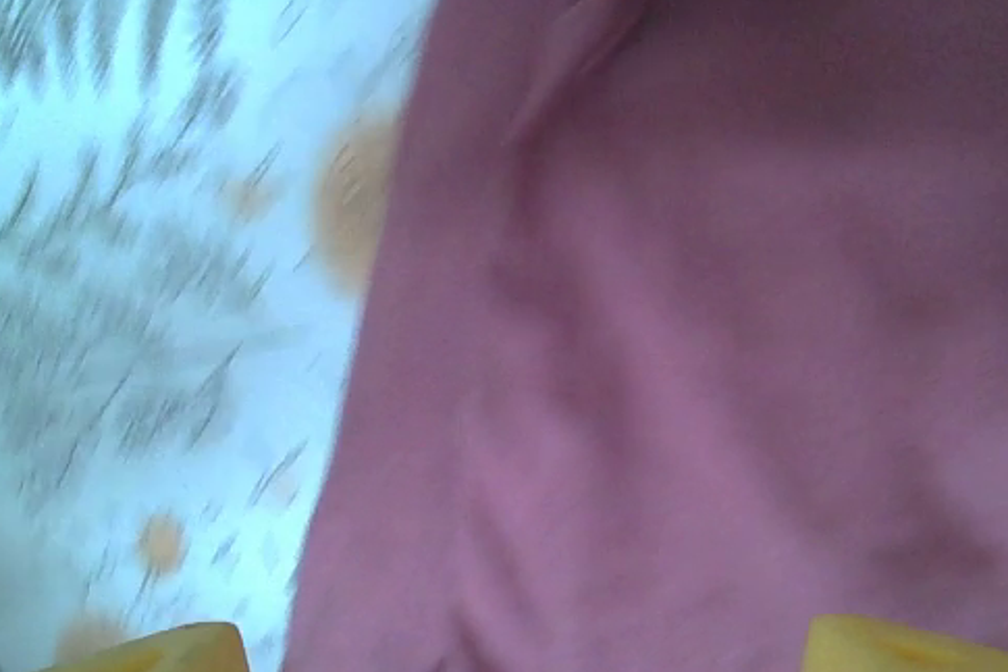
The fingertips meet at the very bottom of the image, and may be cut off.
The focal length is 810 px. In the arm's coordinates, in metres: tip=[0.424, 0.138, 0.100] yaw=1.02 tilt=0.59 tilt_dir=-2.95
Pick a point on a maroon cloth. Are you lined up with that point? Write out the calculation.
Maroon cloth: pixel (770, 311)
Where the gripper would land: (686, 507)
Error right in the image ≈ 0.018 m
Error up in the image ≈ 0.040 m
Image right, in the arm's axes = (cos(yaw), sin(yaw)) = (cos(1.02), sin(1.02)) = (0.523, 0.852)
Image up, in the arm's axes = (-sin(yaw), cos(yaw)) = (-0.852, 0.523)
Move = error right × image right + error up × image up = 0.018 × (0.523, 0.852) + 0.040 × (-0.852, 0.523) = (-0.025, 0.036) m
New position = tip + move = (0.424, 0.138) + (-0.025, 0.036) = (0.399, 0.174) m
Distance to move = √((-0.025)² + 0.036²) = 0.044 m
Lined up (within 0.02 m)? 0.044 ≥ 0.02, so no
